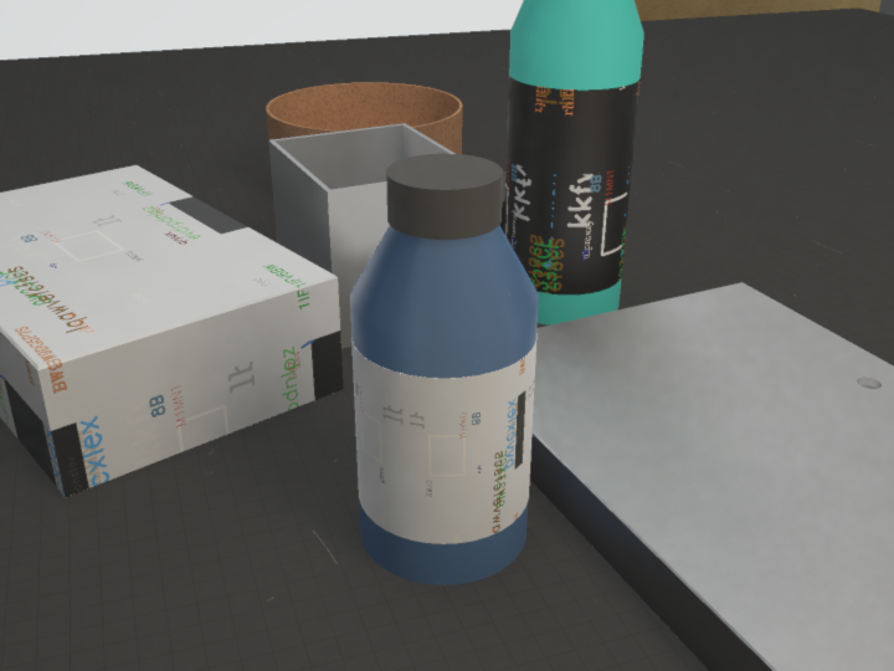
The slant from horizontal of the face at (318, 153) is 90°.
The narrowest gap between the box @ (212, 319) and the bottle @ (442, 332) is 6 cm.
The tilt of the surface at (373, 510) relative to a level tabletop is 89°.
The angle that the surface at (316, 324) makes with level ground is 90°.
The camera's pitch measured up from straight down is 63°.
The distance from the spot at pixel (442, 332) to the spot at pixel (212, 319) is 11 cm.
